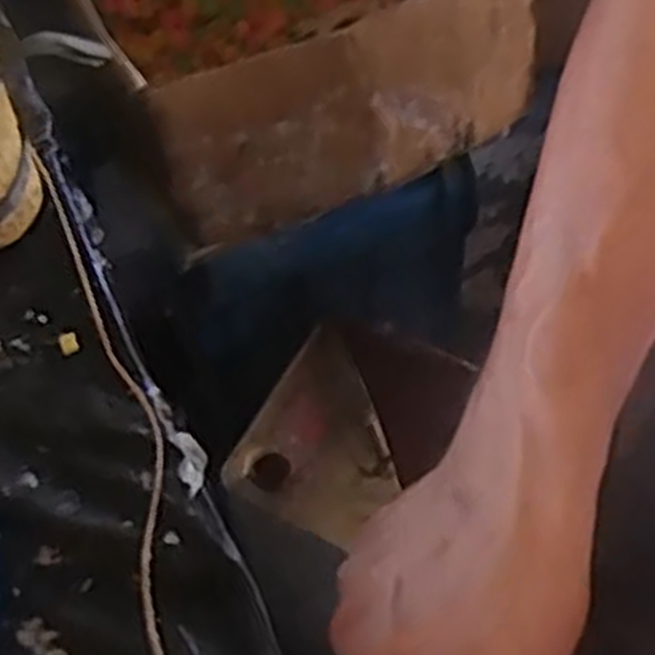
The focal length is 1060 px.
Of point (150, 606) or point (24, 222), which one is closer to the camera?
point (150, 606)

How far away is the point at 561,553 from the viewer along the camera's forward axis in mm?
386

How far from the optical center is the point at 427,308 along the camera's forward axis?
1.215 meters

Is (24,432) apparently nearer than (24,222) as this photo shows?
Yes

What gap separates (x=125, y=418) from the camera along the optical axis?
59.5 cm

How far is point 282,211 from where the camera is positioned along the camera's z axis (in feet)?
3.002

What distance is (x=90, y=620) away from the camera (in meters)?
0.528

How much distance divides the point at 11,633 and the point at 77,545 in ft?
0.162

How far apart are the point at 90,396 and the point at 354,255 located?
0.520 metres

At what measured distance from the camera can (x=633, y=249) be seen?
1.281 ft

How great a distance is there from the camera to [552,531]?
0.384 meters

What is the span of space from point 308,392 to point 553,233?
0.706m

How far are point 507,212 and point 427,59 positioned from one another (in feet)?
2.571

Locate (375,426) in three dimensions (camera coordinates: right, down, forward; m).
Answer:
(0.047, 0.095, 1.062)

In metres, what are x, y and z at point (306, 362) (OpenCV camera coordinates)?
(-0.022, 0.034, 1.108)

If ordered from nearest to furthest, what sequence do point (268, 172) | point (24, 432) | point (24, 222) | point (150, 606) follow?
point (150, 606), point (24, 432), point (24, 222), point (268, 172)

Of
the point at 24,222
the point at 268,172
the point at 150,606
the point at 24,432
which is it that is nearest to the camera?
the point at 150,606

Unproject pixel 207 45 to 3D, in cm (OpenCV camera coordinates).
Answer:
(-13.2, -31.0, 113.2)

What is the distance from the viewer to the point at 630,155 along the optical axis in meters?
0.386

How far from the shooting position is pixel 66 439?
58.8 cm

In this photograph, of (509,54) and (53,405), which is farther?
(509,54)

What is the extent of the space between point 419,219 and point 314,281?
0.126m

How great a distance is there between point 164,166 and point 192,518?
14.45 inches
